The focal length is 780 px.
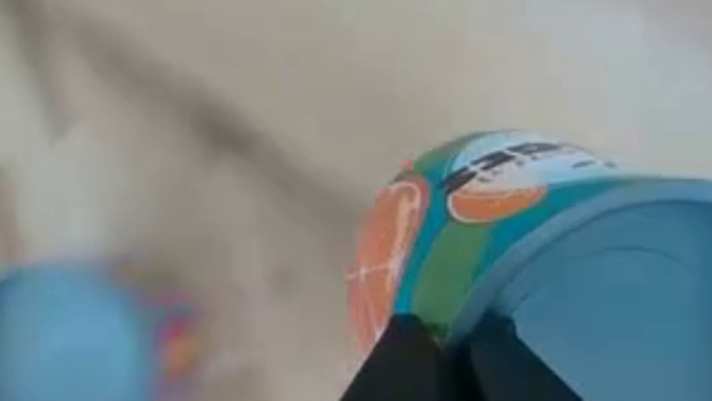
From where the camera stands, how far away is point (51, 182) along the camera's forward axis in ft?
0.92

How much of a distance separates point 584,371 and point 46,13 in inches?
9.41

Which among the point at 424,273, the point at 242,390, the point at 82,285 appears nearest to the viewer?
the point at 424,273

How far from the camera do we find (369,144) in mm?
227

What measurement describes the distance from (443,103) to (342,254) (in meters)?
0.07

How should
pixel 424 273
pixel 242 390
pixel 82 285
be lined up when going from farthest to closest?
pixel 242 390, pixel 82 285, pixel 424 273

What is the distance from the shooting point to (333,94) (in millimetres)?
228

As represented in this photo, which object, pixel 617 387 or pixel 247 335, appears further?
pixel 247 335

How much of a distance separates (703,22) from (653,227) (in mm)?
130

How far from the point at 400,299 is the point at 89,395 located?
14.5 cm

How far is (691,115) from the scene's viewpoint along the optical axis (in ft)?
0.72

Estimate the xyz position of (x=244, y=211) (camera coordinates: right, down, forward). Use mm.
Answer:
(-39, 4, 273)

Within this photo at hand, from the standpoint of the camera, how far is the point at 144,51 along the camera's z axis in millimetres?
235

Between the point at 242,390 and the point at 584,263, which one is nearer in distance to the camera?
the point at 584,263

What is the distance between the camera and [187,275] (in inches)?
10.78

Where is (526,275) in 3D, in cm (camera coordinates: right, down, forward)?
(2.5, 1.1, 11.3)

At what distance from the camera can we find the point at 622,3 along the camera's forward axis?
222 millimetres

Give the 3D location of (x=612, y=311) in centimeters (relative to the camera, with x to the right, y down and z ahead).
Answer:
(3.9, 1.7, 11.8)

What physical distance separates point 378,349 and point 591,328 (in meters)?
0.04

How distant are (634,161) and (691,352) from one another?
0.361ft

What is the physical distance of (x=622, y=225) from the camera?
0.374 ft

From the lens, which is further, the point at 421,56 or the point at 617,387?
the point at 421,56

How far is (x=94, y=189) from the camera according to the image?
27.8 centimetres
